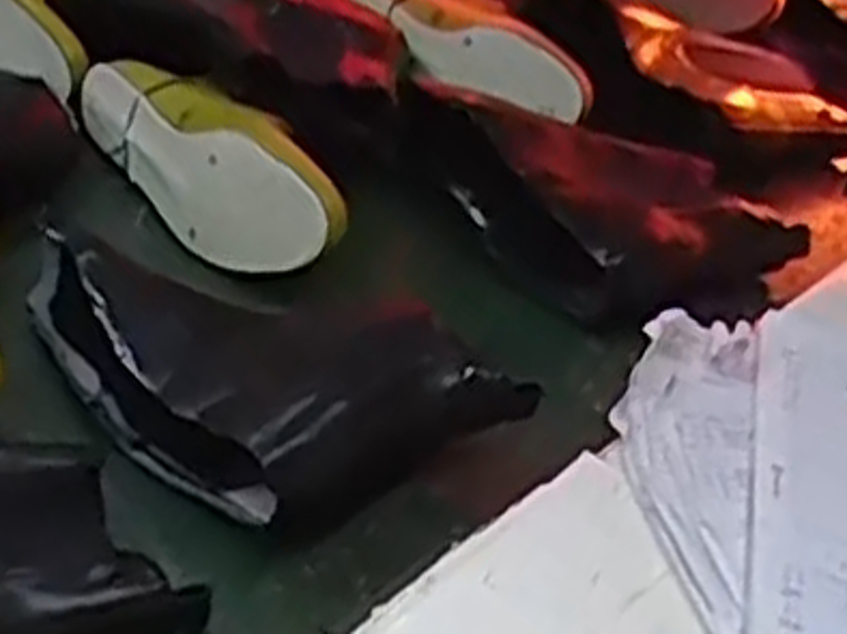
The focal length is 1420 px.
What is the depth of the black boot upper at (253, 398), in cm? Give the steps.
Endpoints: (27, 298), (532, 414)
Physical span ≈ 25.7 cm
Span in pixels = √((532 - 27)² + (414 - 298)²) = 518 px
Depth = focal length · physical span / span in pixels = 1420 · 25.7 / 518 = 70.5 cm
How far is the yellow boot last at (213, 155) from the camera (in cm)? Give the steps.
Endpoints: (119, 61), (302, 269)
Physical span ≈ 16.6 cm
Span in pixels = √((302 - 119)² + (269 - 61)²) = 277 px
Depth = focal length · physical span / span in pixels = 1420 · 16.6 / 277 = 85.1 cm
